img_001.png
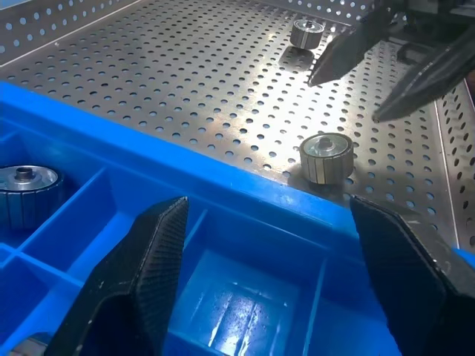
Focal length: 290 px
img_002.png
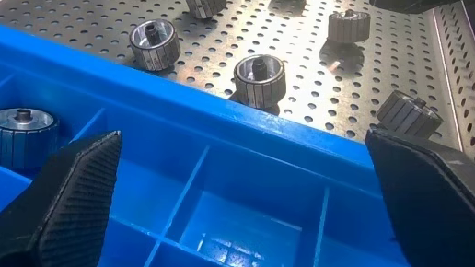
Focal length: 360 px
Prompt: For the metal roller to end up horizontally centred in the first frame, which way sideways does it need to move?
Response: left

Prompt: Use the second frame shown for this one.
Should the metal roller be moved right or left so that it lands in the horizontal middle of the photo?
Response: right

